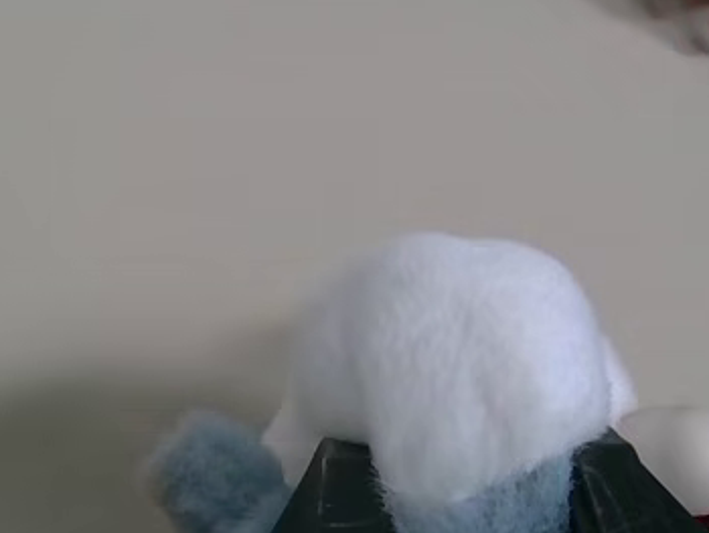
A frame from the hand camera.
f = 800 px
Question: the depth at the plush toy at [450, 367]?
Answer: 7.4 centimetres.

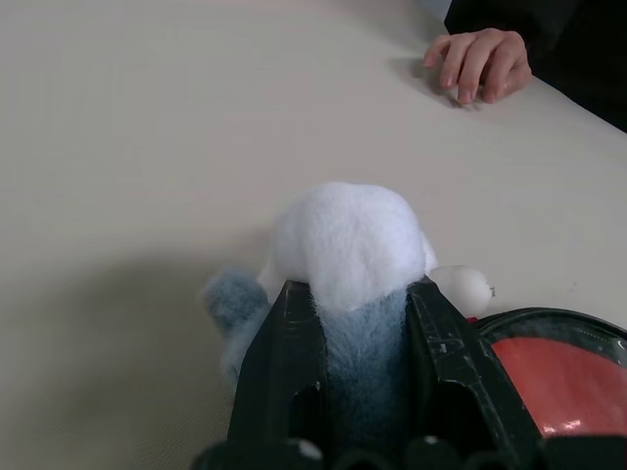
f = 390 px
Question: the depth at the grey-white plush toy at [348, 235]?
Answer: 7.6 centimetres.

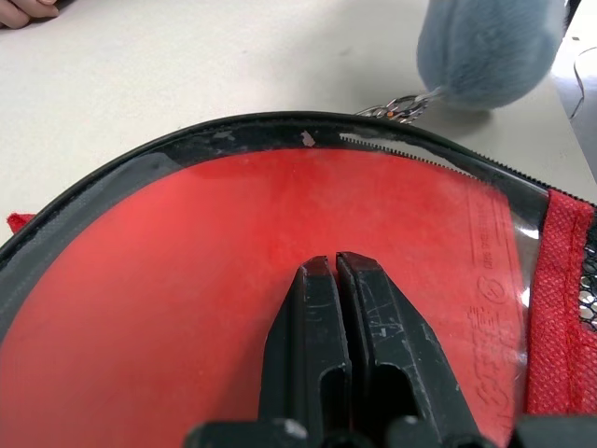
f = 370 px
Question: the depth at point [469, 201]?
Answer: 12.0 centimetres.

